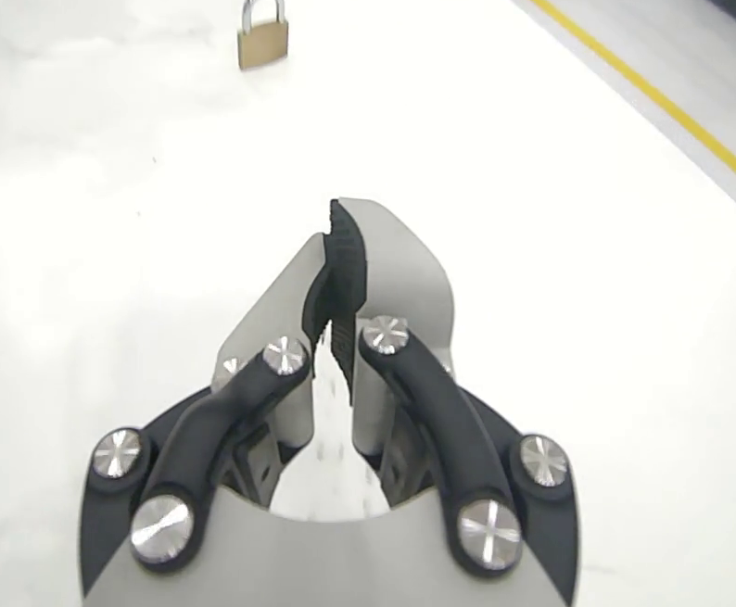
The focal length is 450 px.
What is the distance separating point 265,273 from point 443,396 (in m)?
0.189

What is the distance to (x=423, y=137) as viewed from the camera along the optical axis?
335 mm

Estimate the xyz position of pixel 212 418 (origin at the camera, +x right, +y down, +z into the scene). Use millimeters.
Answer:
(-26, 20, 77)

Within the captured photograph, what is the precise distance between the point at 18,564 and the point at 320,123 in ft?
1.018

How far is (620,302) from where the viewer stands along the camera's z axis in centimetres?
29.7

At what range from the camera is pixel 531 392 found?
257mm

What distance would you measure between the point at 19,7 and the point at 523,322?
1.672 ft

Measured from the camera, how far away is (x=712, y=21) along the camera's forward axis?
7.119ft

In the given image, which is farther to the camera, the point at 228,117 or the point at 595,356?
the point at 228,117

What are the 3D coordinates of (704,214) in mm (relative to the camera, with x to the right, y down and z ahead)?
(262, -69, 353)

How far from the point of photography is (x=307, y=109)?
0.327 meters

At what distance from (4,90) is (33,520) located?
30.9cm

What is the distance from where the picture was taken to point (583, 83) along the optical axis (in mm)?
409

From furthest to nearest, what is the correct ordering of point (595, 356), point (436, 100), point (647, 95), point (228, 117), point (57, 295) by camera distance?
point (647, 95)
point (436, 100)
point (228, 117)
point (595, 356)
point (57, 295)

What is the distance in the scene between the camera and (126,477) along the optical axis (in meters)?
0.072

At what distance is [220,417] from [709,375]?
0.309m

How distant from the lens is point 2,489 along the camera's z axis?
187 mm

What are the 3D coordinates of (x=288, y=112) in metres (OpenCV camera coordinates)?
(-0.057, -0.148, 0.322)

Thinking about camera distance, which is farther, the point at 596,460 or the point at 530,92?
the point at 530,92

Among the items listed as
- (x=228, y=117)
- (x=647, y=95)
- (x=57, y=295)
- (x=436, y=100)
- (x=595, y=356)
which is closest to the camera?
(x=57, y=295)

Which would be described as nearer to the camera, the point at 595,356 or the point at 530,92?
the point at 595,356

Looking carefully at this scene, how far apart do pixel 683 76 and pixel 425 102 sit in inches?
83.32

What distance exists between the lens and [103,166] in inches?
10.61
